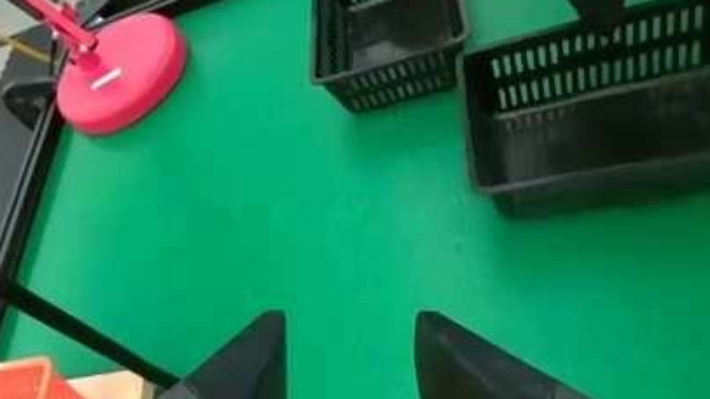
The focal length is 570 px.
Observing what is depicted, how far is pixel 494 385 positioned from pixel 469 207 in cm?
30.4

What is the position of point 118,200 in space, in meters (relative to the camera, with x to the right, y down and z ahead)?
(-0.213, 0.000, 0.491)

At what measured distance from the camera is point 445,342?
3.54 inches

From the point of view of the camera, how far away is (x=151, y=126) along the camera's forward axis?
1.753 ft

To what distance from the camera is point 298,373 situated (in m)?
0.342

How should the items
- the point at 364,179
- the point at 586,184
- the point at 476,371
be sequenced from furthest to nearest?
the point at 364,179, the point at 586,184, the point at 476,371

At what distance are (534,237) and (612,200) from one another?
4.7 cm

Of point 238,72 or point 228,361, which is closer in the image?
point 228,361

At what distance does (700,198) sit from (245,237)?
0.287m

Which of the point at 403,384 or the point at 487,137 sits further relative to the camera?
the point at 487,137

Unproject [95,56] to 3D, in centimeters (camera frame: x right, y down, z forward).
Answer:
(-26.4, -14.5, 56.4)

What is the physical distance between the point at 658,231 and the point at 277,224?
24.1cm

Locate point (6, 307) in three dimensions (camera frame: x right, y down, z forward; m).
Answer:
(-0.304, 0.093, 0.459)

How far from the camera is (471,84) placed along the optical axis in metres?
0.368

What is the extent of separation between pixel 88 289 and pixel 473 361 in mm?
433

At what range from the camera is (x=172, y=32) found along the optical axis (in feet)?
1.867

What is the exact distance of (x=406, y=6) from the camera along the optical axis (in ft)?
1.631

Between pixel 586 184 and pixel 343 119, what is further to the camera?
pixel 343 119

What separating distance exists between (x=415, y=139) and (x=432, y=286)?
0.391 feet

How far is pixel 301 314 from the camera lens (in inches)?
14.43

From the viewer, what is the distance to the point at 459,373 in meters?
0.083

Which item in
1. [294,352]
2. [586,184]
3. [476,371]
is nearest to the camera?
[476,371]

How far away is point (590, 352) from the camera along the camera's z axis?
0.981 feet
